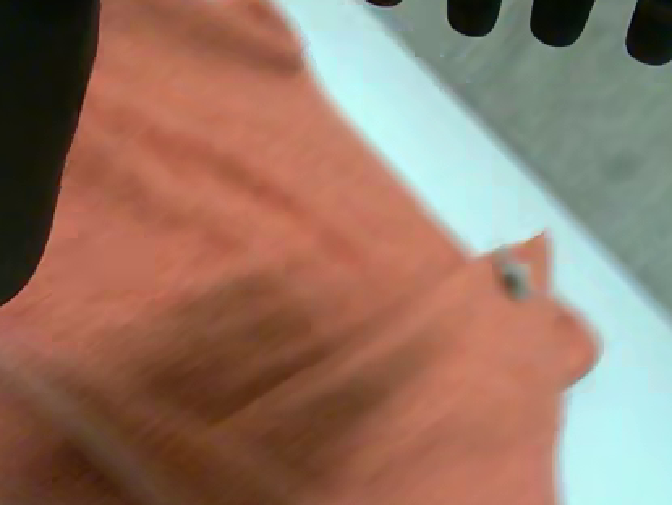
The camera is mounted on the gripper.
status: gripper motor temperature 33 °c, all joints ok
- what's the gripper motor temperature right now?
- the gripper motor is at 33 °c.
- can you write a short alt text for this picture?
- a blurry close-up of wrinkled orange cloth on a pale surface, with black gripper parts at the edges.
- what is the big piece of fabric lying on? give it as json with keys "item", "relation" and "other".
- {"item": "orange fabric", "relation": "on", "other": "pale bluish-white surface"}
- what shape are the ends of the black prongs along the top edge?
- they're rounded at the tips.
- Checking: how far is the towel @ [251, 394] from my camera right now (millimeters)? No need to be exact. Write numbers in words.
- two hundred sixty-eight millimetres
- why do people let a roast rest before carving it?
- resting helps the meat hold on to its juices so it stays moist when you cut it.
